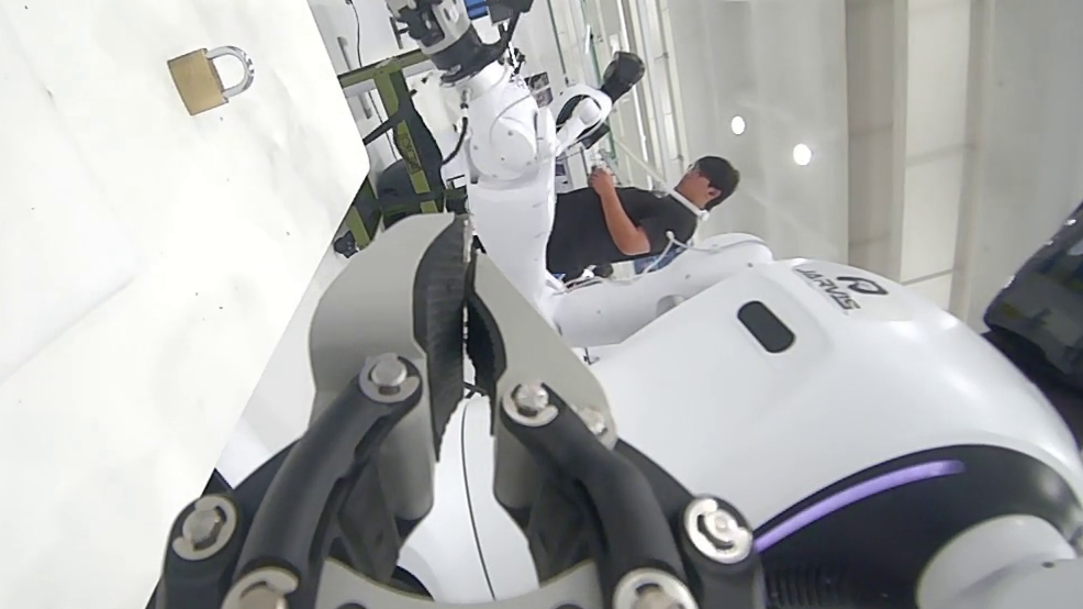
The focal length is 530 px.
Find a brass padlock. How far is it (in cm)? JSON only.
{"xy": [201, 88], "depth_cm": 41.5}
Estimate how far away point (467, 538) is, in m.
0.396
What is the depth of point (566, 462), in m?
0.080
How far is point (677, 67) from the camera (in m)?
5.460
